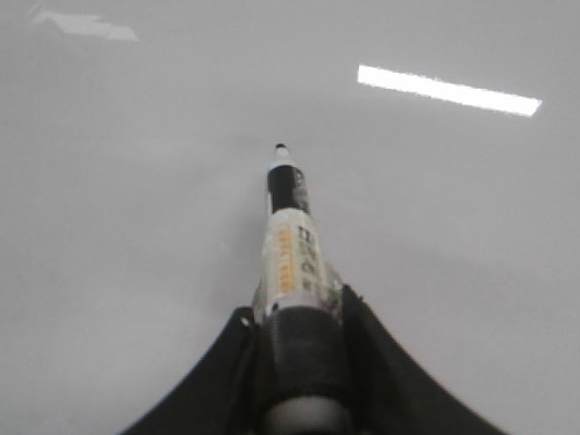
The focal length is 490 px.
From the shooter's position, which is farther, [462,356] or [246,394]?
[462,356]

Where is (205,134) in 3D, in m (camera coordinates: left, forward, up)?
(0.039, 0.228, 0.039)

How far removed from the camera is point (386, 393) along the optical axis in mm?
78

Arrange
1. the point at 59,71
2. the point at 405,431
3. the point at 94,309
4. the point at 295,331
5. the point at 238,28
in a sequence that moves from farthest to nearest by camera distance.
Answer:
the point at 94,309, the point at 59,71, the point at 238,28, the point at 295,331, the point at 405,431

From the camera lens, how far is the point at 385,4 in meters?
0.20

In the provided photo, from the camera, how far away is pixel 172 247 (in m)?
0.25

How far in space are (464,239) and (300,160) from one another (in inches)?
3.17

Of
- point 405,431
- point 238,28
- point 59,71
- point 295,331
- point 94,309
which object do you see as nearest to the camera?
point 405,431

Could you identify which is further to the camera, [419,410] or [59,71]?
[59,71]

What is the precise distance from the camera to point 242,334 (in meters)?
0.10

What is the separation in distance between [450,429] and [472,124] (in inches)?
6.50

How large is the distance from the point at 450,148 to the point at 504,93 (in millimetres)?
30

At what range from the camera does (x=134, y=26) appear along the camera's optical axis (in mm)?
222

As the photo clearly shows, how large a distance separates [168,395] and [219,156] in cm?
16.3

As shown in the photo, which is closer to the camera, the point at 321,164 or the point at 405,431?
the point at 405,431

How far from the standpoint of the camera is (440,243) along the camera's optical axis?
0.720 feet

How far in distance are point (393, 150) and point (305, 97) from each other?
45 mm

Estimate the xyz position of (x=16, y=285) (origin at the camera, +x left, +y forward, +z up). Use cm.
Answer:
(14.7, 26.8, -3.6)

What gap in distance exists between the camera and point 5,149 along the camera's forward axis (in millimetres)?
251

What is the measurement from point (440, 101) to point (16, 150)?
207 millimetres

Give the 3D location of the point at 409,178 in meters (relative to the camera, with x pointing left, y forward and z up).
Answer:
(-0.053, 0.215, 0.017)

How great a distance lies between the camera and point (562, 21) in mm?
193

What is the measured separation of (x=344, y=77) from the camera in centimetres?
21.1
